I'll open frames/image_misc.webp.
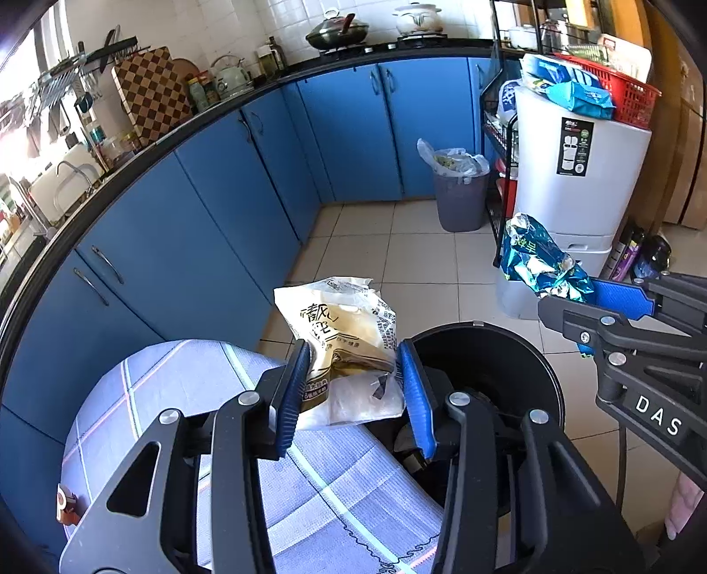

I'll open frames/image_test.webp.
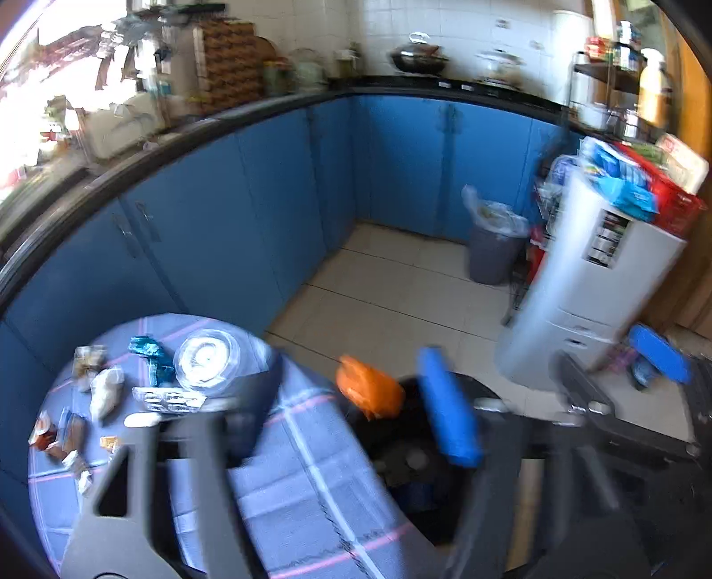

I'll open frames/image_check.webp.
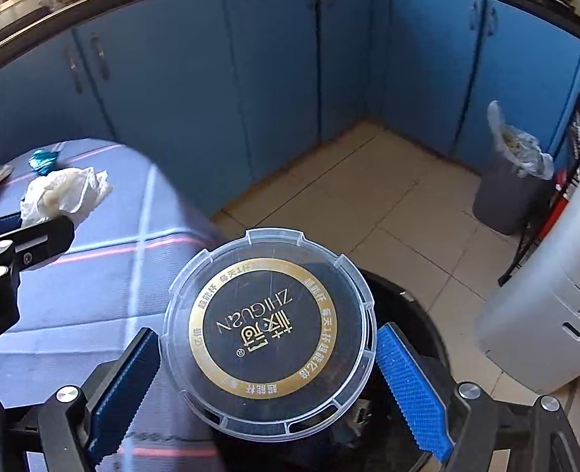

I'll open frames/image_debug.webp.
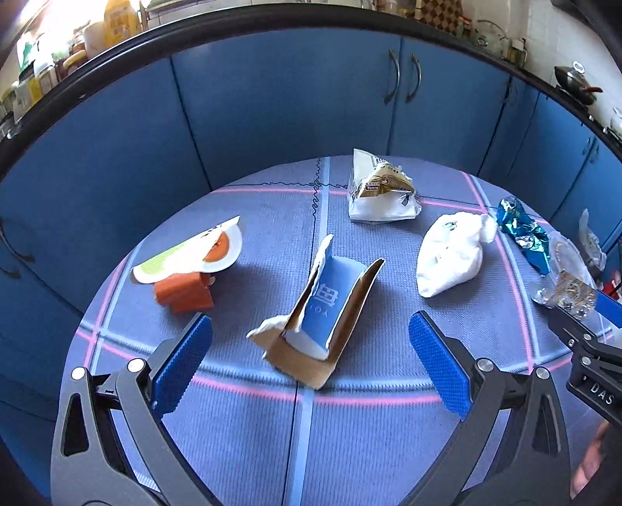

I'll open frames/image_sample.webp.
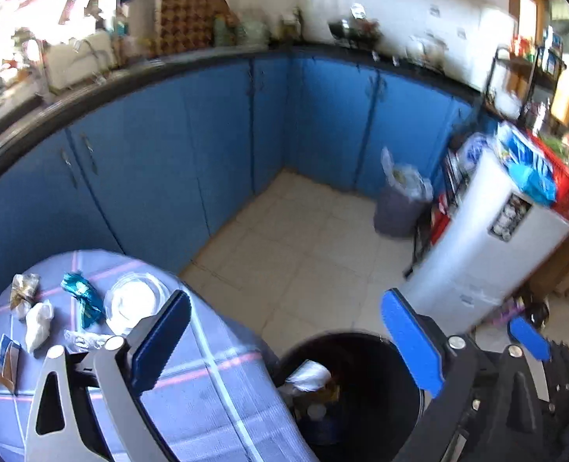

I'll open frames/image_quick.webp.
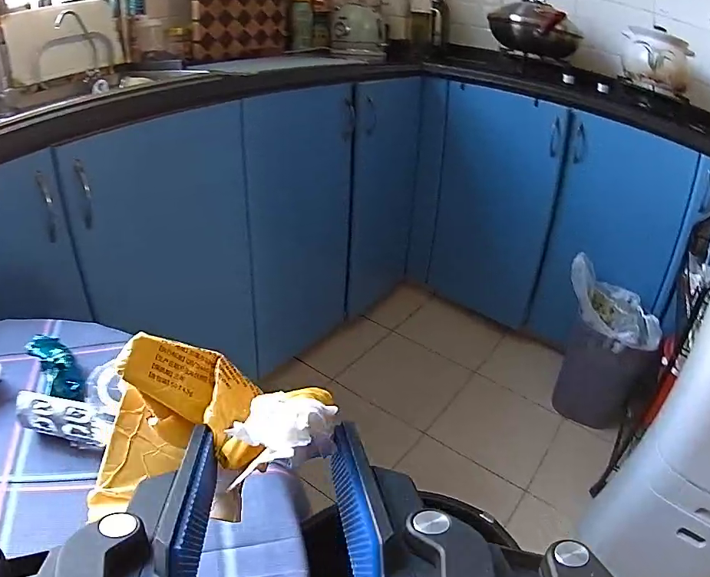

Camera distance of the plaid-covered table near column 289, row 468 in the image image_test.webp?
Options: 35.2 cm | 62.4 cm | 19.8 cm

19.8 cm

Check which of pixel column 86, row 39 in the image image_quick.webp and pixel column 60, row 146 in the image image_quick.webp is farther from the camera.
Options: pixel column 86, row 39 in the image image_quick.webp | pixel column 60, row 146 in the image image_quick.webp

pixel column 86, row 39 in the image image_quick.webp

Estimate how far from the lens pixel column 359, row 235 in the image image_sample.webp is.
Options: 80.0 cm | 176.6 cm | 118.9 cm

118.9 cm

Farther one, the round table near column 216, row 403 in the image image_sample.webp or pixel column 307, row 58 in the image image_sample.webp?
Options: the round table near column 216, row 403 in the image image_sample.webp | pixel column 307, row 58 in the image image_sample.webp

pixel column 307, row 58 in the image image_sample.webp

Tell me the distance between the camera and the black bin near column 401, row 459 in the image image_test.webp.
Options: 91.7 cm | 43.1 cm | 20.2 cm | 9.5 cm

43.1 cm

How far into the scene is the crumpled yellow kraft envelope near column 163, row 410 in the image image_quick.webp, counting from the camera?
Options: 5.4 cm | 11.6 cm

11.6 cm

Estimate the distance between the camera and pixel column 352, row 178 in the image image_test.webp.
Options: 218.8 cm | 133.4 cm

133.4 cm

